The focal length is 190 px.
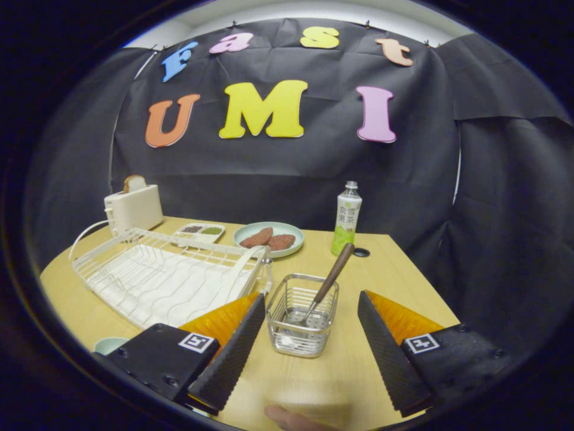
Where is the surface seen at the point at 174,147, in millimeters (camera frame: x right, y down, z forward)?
(-511, -340, 690)

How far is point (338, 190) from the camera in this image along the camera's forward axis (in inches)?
26.95

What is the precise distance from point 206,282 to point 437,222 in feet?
2.882

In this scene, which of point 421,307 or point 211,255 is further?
point 211,255

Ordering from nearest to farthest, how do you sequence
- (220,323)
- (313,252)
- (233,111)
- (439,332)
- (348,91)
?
1. (439,332)
2. (220,323)
3. (313,252)
4. (348,91)
5. (233,111)

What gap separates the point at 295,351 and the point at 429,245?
0.817m

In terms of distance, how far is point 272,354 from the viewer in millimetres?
177

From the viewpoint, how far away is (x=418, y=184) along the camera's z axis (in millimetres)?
629

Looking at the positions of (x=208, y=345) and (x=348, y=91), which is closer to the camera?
(x=208, y=345)

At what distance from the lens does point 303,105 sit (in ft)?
1.996

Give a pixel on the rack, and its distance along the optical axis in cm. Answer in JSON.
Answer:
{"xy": [165, 275], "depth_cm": 31.6}

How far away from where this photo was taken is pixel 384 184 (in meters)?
0.654

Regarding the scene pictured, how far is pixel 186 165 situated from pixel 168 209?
24.8cm

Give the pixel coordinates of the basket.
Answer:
[298,314]

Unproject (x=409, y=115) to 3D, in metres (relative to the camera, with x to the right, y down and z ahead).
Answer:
(0.471, -0.477, 0.553)

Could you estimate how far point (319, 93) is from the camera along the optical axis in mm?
586

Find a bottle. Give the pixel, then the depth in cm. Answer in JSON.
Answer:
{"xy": [347, 218], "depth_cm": 43.0}

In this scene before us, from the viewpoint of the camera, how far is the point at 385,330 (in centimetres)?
7.6

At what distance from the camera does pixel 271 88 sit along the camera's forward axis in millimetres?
596

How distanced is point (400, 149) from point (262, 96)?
0.592m

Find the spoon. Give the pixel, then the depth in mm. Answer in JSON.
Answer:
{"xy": [328, 284], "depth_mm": 200}
